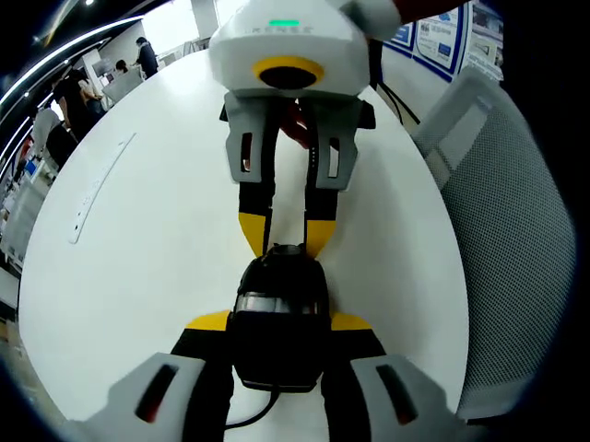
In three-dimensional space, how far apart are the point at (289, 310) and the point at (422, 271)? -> 0.154 m.
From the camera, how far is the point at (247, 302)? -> 0.076 m.
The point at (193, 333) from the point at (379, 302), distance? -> 0.141 m.
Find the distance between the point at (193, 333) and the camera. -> 0.074 m.
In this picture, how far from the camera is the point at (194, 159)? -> 0.239 m.
